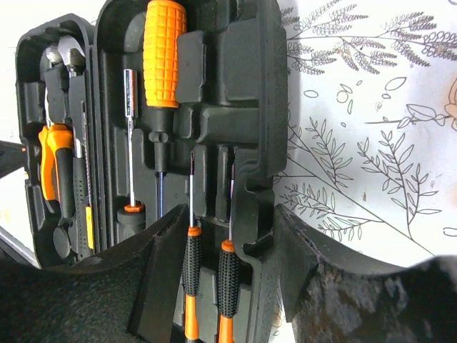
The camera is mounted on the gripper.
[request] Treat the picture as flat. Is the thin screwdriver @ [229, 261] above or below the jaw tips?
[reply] The thin screwdriver @ [229, 261] appears below the jaw tips in the picture.
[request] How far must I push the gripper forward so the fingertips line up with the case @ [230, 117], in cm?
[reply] I'd say 4.6 cm.
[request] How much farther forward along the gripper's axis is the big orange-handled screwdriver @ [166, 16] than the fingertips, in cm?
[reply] Roughly 8.7 cm ahead of the tips.
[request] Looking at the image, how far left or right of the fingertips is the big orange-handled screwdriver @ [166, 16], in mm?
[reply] Roughly 36 mm to the left for the big orange-handled screwdriver @ [166, 16].
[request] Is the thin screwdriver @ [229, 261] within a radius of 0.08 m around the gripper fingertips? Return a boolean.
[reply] true
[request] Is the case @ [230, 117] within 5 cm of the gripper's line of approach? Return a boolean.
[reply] true
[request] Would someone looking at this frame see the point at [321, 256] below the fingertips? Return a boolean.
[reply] True.
